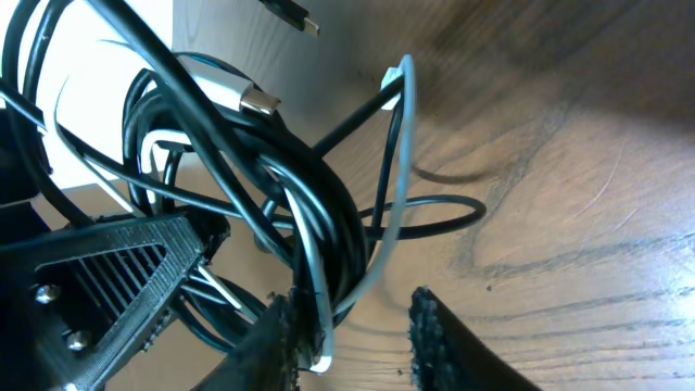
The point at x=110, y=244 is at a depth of 12.8 cm.
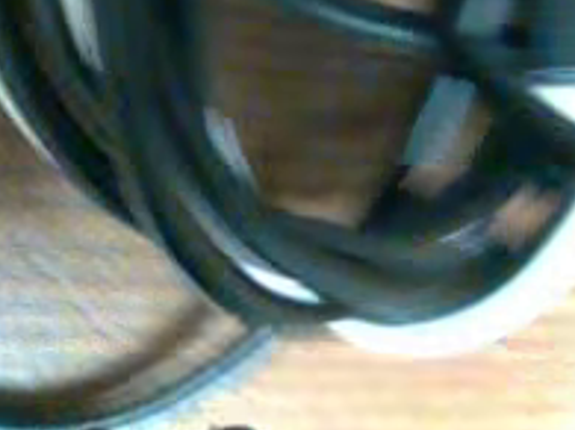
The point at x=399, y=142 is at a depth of 14.4 cm.
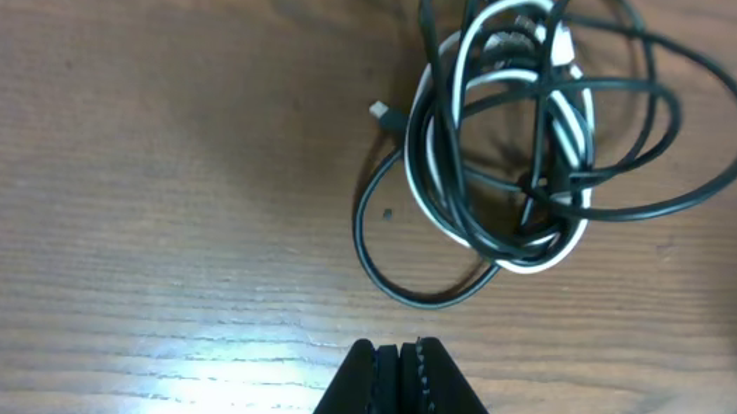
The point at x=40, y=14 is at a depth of 19.9 cm.
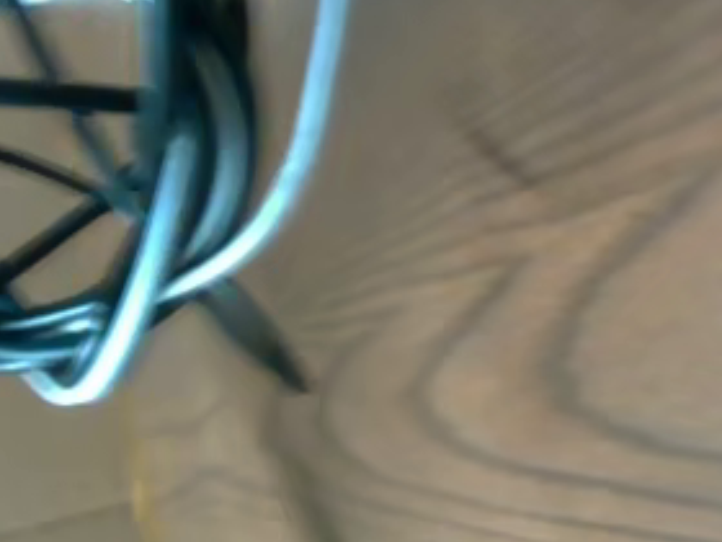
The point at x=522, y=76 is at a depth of 25.8 cm.
